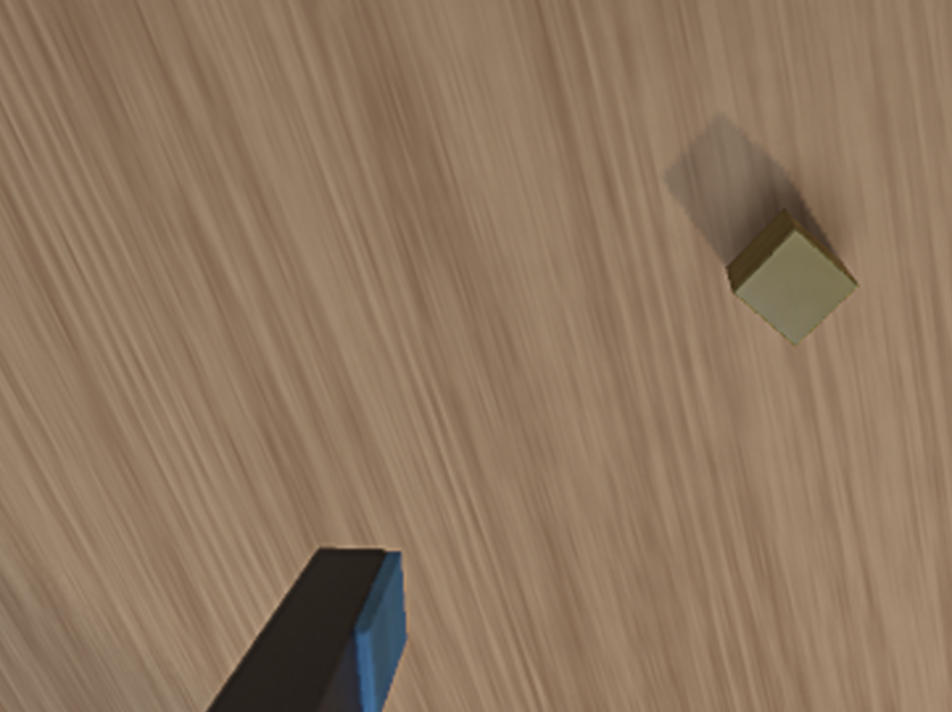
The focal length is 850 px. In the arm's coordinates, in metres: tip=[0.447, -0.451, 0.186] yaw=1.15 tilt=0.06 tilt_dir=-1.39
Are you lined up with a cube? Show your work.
Cube: at (789, 278)
Spot straight below the gripper: (668, 272)
Offset right in the picture ≈ 0.029 m
Offset up in the picture ≈ 0.006 m
Picture right, in the arm's axes = (cos(yaw), sin(yaw)) = (cos(1.15), sin(1.15)) = (0.408, 0.913)
Picture up, in the arm's axes = (-sin(yaw), cos(yaw)) = (-0.913, 0.408)
Move = offset right · picture right + offset up · picture up = 0.029 · (0.408, 0.913) + 0.006 · (-0.913, 0.408) = (0.006, 0.029) m
New position = tip + move = (0.447, -0.451) + (0.006, 0.029) = (0.453, -0.422) m
Distance to move = √(0.006² + 0.029²) = 0.030 m
Lined up (within 0.02 m)? 0.030 ≥ 0.02, so no
